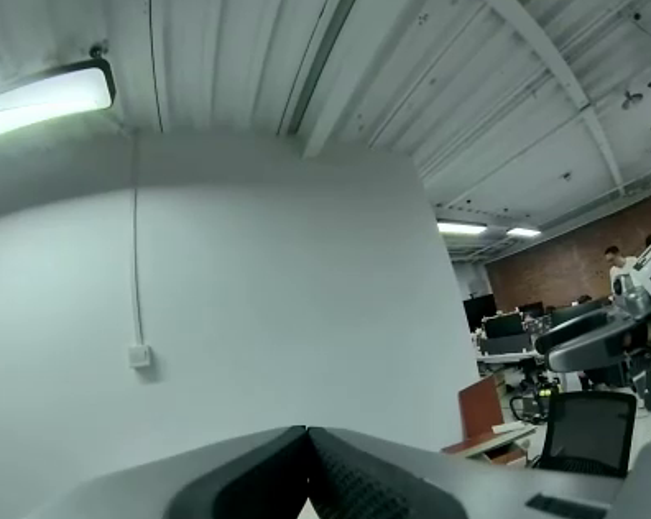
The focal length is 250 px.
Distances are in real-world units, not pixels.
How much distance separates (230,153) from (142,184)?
55.7cm

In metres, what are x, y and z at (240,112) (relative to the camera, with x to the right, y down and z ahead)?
(-0.517, -0.958, 1.467)

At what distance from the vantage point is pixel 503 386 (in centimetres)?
341.2

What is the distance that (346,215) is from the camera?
1.607m

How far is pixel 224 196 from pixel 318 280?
70.5cm

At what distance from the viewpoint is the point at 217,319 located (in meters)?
1.067

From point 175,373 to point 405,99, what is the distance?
7.318ft

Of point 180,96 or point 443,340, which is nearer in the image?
point 180,96

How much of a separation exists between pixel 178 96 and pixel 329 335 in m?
1.619

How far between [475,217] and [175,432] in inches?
176.07

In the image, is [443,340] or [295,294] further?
[443,340]

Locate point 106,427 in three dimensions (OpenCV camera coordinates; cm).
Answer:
(-95.0, 68.6, 67.1)

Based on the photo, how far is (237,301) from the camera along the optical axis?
3.728 feet

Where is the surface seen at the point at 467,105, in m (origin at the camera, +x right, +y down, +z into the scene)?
(1.139, -1.274, 1.782)

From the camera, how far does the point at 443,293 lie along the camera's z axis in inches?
67.51

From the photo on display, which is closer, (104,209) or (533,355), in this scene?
(104,209)

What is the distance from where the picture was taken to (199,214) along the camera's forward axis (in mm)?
1234

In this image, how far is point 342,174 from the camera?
5.743ft

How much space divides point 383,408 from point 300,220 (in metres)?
1.180

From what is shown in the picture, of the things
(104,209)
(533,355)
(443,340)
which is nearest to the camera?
(104,209)

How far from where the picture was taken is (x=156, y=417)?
30.93 inches

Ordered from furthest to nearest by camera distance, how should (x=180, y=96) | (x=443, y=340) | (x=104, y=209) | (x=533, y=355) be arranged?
1. (x=533, y=355)
2. (x=443, y=340)
3. (x=180, y=96)
4. (x=104, y=209)

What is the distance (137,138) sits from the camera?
1260mm
